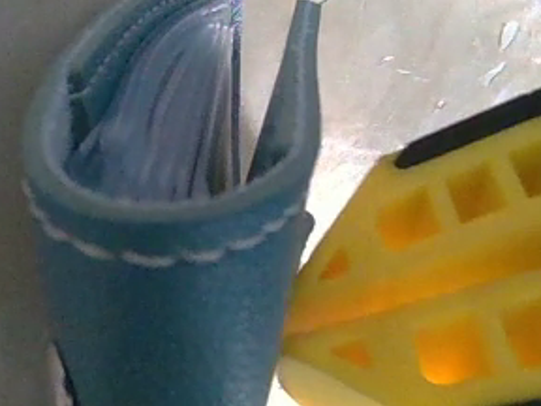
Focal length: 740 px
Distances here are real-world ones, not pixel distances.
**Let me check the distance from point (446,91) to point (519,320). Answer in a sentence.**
As the crow flies, point (446,91) to point (519,320) is 3 inches.

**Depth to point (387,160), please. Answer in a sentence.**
Relative to the camera, point (387,160) sits at a depth of 6 inches.

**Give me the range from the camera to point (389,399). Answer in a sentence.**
The range from the camera to point (389,399) is 4 inches.

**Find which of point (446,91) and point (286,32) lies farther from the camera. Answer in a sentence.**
Between point (286,32) and point (446,91), the one that lies farther from the camera is point (446,91).

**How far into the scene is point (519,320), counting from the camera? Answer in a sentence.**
The camera sees point (519,320) at a depth of 5 inches.

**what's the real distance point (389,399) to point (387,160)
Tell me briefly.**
Straight-line distance, point (389,399) to point (387,160): 2 inches.

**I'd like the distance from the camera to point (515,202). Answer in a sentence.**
The distance between the camera and point (515,202) comes out to 5 inches.

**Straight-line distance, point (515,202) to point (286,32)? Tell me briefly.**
Straight-line distance, point (515,202) to point (286,32): 2 inches.

